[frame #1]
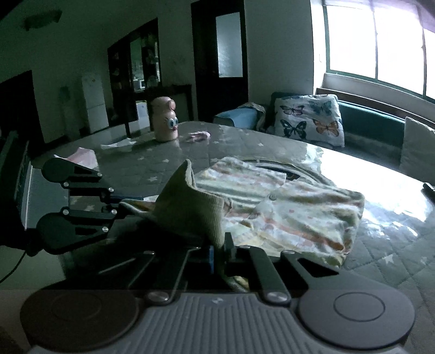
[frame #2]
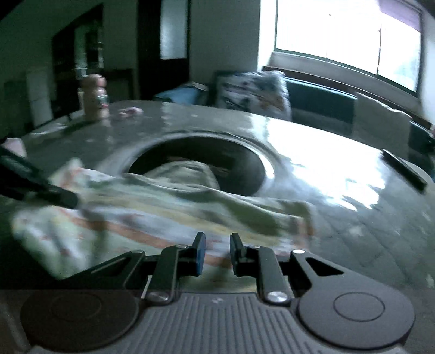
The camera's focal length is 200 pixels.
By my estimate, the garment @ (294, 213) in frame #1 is 1.0 ft from the camera.
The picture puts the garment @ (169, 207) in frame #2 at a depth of 0.7 ft.
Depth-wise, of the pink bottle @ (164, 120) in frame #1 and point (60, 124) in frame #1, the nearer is the pink bottle @ (164, 120) in frame #1.
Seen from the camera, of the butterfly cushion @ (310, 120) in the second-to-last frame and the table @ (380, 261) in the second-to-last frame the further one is the butterfly cushion.
